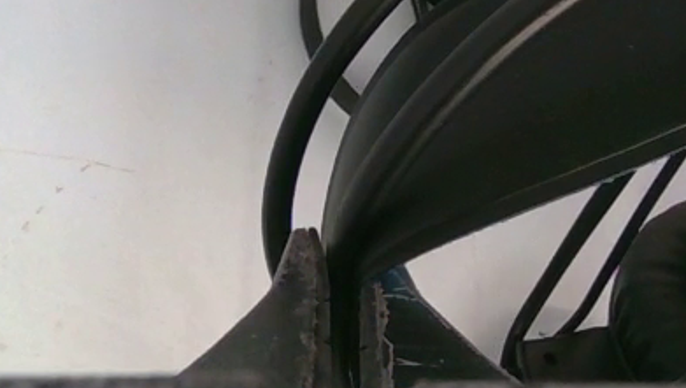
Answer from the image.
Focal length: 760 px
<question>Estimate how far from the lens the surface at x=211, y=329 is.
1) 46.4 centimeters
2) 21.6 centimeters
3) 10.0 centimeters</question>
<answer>1</answer>
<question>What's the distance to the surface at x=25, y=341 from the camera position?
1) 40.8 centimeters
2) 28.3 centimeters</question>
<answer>1</answer>
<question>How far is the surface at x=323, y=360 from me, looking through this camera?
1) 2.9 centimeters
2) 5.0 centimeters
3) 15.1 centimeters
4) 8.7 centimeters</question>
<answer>4</answer>
